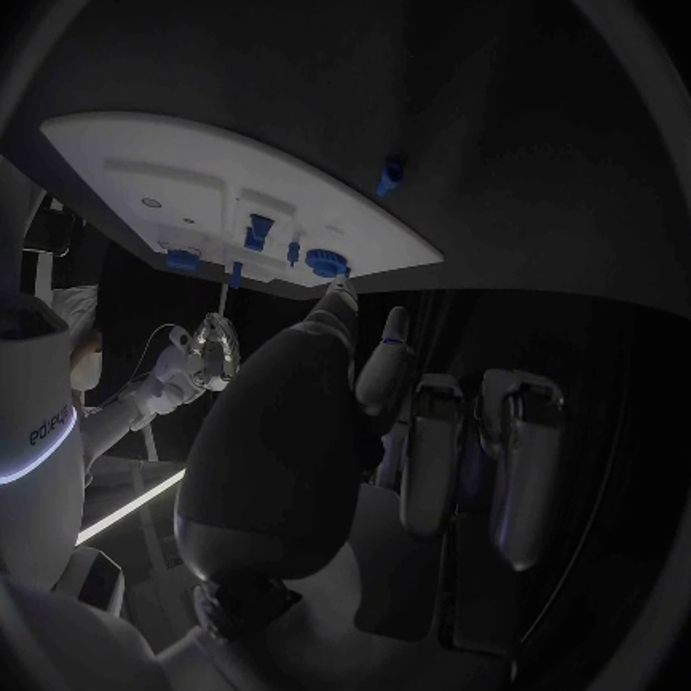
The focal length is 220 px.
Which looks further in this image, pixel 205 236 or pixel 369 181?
pixel 205 236

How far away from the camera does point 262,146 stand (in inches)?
4.58

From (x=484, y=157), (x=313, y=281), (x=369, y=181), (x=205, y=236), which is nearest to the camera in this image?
(x=484, y=157)

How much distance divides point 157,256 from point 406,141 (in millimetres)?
591

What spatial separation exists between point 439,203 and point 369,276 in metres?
0.233

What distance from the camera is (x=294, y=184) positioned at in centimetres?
15.1

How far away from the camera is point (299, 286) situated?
555mm

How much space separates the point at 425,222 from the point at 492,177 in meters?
0.080

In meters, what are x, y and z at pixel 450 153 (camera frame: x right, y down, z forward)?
(0.064, -0.092, 0.102)

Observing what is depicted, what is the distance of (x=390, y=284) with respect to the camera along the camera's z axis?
1.326 ft

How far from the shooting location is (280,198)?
0.565 feet

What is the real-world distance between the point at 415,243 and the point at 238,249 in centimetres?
27.1

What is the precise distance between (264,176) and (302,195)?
3.6cm

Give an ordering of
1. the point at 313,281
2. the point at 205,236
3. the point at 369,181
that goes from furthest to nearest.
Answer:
the point at 313,281 > the point at 205,236 > the point at 369,181

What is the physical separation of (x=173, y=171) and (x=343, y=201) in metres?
0.147

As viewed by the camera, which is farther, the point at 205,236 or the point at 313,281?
the point at 313,281

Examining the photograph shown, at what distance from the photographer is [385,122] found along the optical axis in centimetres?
9.4

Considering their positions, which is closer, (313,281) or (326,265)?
(326,265)

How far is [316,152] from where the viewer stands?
12.4 cm

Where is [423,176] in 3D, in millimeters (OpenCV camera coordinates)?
(55, -94, 128)

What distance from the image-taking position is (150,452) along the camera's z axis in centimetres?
92.8

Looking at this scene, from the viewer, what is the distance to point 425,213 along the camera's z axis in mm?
170

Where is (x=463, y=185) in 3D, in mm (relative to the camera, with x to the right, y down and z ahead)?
(83, -90, 124)
